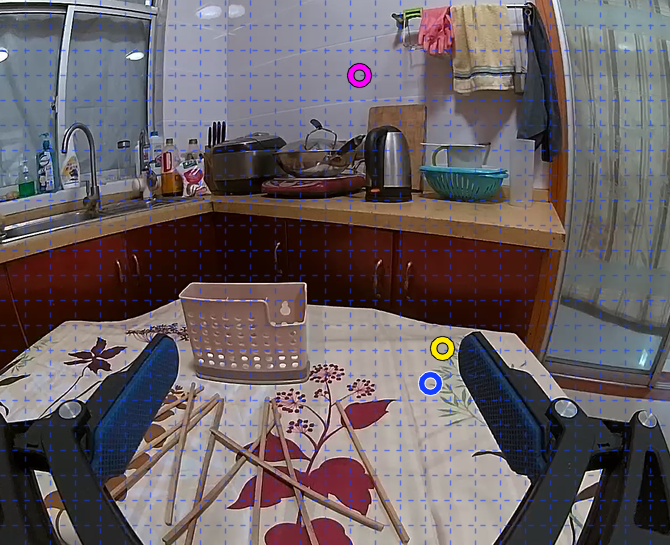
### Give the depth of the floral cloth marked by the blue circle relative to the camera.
About 0.496 metres.

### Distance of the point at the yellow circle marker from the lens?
It's 0.591 metres away.

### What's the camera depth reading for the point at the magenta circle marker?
Roughly 1.306 metres from the viewpoint.

